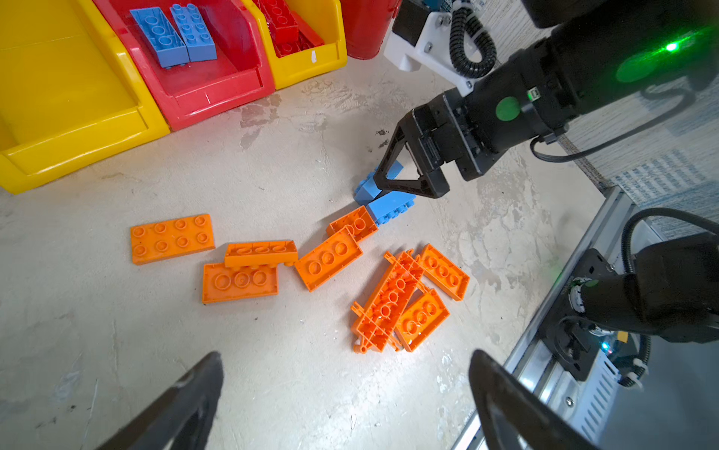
fingertips to the yellow bin at <78, 108> along approach axis - 214 millimetres
fingertips to the blue brick at <168, 47> along approach axis - 278 millimetres
fingertips to the red container at <196, 91> along approach axis - 218 millimetres
